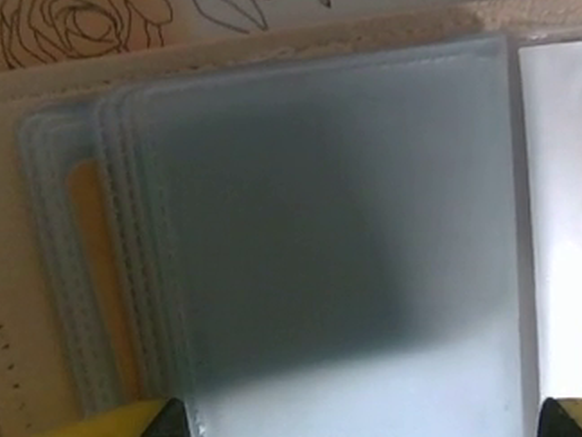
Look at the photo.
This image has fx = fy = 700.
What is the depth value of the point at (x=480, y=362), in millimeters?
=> Around 115 mm.
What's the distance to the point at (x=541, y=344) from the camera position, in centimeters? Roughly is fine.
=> It's about 12 cm away.
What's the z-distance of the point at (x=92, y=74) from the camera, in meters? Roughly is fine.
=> Somewhere near 0.09 m.
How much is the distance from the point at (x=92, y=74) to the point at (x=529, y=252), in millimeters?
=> That's roughly 74 mm.
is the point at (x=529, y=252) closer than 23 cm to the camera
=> Yes.
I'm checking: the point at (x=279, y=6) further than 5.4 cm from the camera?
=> Yes.
